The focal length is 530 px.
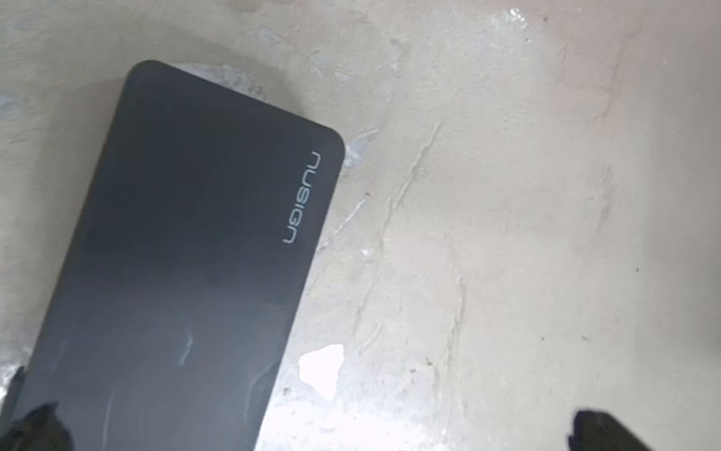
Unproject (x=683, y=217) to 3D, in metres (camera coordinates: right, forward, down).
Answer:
(0.144, 0.248, -0.005)

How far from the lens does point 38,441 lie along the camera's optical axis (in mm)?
86

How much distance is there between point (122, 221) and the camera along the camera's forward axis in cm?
14.2

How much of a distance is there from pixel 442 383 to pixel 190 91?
14.1 centimetres

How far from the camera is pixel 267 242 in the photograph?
6.19 inches

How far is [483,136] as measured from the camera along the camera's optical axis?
207mm

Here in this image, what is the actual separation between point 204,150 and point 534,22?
14.2cm

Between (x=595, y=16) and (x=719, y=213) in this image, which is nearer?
(x=595, y=16)

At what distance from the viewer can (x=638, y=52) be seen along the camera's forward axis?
0.23m

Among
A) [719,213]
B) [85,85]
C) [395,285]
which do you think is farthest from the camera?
[719,213]

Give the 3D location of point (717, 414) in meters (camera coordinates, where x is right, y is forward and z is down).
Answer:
(0.163, 0.271, 0.079)

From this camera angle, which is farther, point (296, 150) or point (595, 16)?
point (595, 16)

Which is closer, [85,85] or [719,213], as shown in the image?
[85,85]

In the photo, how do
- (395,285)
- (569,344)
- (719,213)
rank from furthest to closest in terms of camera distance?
(719,213)
(569,344)
(395,285)

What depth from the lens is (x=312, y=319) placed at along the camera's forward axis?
0.635ft

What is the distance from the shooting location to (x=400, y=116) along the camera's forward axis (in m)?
0.19

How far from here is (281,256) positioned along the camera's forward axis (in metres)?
0.16

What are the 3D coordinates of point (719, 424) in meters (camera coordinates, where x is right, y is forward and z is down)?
(0.164, 0.272, 0.083)

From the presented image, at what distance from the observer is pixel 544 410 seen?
0.771 feet

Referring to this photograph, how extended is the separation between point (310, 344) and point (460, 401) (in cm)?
6.6

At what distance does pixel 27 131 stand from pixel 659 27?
25.1 centimetres

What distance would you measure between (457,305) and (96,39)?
0.515 ft

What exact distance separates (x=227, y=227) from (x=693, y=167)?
21.2 cm
